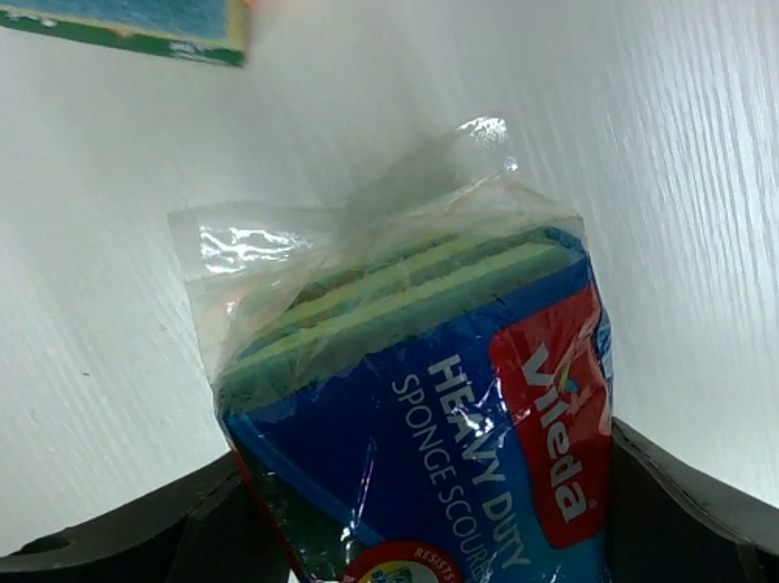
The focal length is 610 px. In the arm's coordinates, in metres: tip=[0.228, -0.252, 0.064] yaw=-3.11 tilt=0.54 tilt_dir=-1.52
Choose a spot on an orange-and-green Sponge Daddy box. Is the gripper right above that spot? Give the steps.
Orange-and-green Sponge Daddy box: at (196, 20)
Going straight down, the gripper lands at: (448, 433)
Error right in the picture ≈ -0.060 m
Error up in the picture ≈ 0.096 m
Picture right, in the arm's axes = (cos(yaw), sin(yaw)) = (cos(-3.11), sin(-3.11)) = (-1.000, -0.032)
Picture up, in the arm's axes = (-sin(yaw), cos(yaw)) = (0.032, -1.000)
Move = error right × picture right + error up × picture up = -0.060 × (-1.000, -0.032) + 0.096 × (0.032, -1.000) = (0.063, -0.094) m
Target = tip + move = (0.228, -0.252) + (0.063, -0.094) = (0.291, -0.346) m
Distance to move = √(0.063² + (-0.094)²) = 0.113 m
Lined up (within 0.02 m)? 0.113 ≥ 0.02, so no
